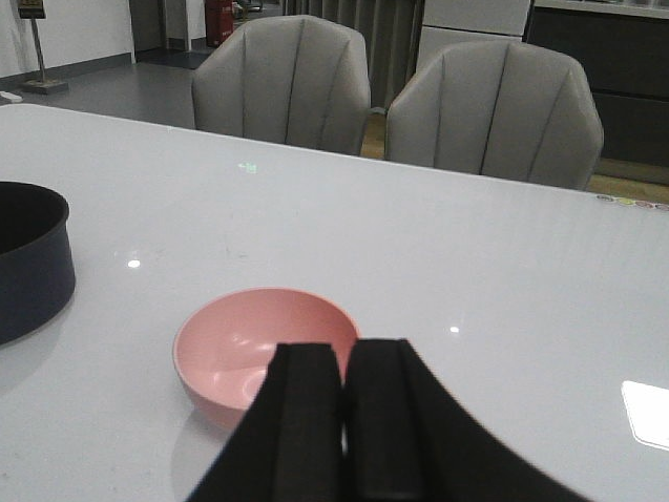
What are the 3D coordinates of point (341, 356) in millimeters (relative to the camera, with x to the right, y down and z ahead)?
(5, 79, 388)

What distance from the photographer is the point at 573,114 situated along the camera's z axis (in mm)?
1131

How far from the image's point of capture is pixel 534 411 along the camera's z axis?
1.354ft

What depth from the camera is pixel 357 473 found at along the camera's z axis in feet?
0.26

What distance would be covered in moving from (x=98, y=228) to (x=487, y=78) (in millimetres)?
981

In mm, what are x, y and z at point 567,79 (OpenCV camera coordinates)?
(522, -385, 1161)

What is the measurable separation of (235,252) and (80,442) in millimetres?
275

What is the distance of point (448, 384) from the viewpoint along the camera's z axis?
429mm

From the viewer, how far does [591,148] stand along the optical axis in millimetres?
1097

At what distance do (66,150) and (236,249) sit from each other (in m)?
0.43

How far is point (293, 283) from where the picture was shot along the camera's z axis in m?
0.55

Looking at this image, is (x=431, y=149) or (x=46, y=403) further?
(x=431, y=149)

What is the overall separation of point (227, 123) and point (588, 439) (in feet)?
4.00

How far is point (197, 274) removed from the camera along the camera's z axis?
1.792ft

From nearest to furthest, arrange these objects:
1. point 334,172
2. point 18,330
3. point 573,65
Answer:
point 18,330, point 334,172, point 573,65

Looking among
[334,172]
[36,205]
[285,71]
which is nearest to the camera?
[36,205]

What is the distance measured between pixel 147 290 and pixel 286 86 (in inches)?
39.88

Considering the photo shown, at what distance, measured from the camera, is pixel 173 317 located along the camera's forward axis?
481mm

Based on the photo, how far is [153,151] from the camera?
33.70 inches

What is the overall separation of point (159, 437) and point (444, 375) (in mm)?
229

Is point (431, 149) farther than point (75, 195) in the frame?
Yes

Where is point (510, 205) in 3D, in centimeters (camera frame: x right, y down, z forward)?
(25.9, -6.7, 76.2)

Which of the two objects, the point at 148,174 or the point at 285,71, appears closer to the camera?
the point at 148,174
